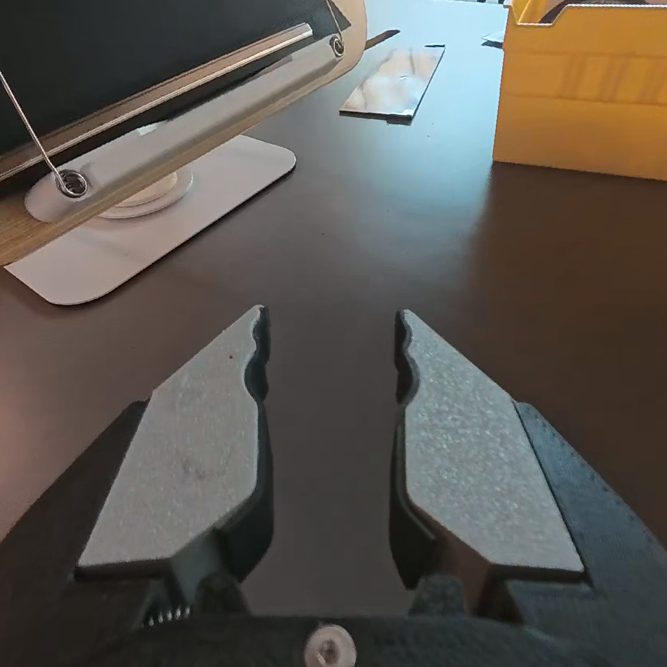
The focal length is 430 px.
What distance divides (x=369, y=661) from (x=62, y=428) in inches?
8.54

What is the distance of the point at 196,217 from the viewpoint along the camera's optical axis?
0.325 meters

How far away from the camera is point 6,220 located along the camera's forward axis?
0.605ft

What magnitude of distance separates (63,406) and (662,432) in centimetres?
28.5

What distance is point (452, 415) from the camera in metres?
0.089

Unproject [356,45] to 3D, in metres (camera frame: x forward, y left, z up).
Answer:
(0.318, -0.016, 0.204)

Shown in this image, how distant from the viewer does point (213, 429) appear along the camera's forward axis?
8.5cm

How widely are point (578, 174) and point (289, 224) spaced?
0.220 metres

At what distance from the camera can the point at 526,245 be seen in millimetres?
280

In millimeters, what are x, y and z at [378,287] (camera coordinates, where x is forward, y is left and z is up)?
(264, -27, 27)

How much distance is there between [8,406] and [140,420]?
191mm

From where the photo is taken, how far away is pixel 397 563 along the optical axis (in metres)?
0.076

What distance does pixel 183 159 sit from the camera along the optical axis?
23.1cm

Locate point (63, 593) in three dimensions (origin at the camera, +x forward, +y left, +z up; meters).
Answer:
(0.058, 0.037, -0.036)

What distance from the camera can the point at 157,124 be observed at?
0.696 feet

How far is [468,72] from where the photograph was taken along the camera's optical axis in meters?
0.481

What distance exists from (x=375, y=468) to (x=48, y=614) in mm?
145
